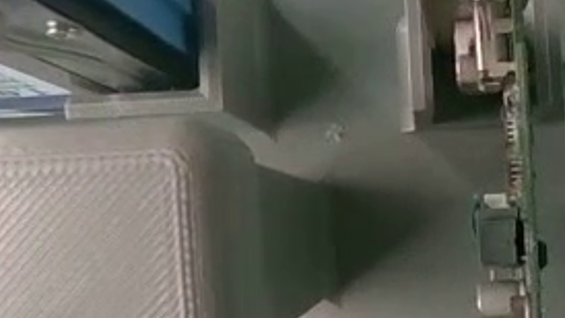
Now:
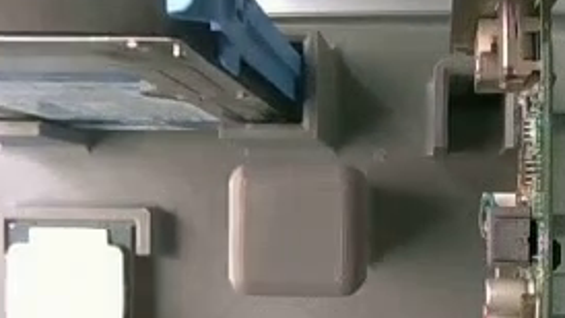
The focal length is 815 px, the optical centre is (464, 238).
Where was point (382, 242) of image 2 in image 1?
[348, 266]
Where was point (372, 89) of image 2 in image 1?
[319, 40]
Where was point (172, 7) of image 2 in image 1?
out of view
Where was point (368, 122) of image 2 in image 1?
[316, 88]
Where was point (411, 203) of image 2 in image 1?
[388, 205]
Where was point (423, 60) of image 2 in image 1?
out of view
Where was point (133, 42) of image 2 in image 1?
out of view
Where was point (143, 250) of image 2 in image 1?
out of view
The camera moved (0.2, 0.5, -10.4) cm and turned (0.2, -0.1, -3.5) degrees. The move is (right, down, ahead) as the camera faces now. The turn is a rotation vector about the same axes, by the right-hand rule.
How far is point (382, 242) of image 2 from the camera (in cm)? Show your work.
Match in image 1: (348, 266)
Lens distortion: small
Corrected for the turn = (348, 266) rotated by (-0.2, 0.1, 3.5) degrees = (348, 262)
Parallax in x = 348 − 382 = -34 px
Pixels from centre = 348 − 464 = -116 px
Depth = (focal length × move right − pixels from centre × move ahead) ÷ parallax = (815 × 0.2 − (-116) × (-10.4)) ÷ (-34) = (163 − 1206.4) ÷ (-34) = -1043.4 ÷ (-34) = 30.7 cm
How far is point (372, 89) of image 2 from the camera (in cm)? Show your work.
Match in image 1: (319, 40)
Lens distortion: small
Corrected for the turn = (319, 40) rotated by (-0.2, 0.1, 3.5) degrees = (333, 35)
Parallax in y = 35 − 89 = -54 px
Pixels from centre = 35 − 238 = -203 px
Depth = (focal length × move down − pixels from centre × move ahead) ÷ parallax = (815 × 0.5 − (-203) × (-10.4)) ÷ (-54) = (407.5 − 2111.2) ÷ (-54) = -1703.7 ÷ (-54) = 31.6 cm
